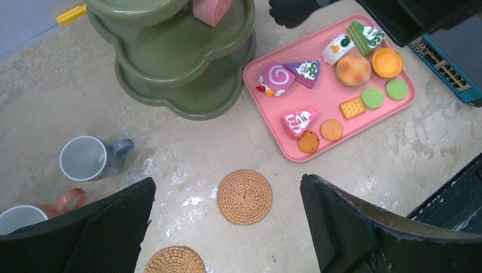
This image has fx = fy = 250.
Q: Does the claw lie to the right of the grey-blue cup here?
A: Yep
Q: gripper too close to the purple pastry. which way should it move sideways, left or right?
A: Left
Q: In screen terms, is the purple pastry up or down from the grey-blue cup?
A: Up
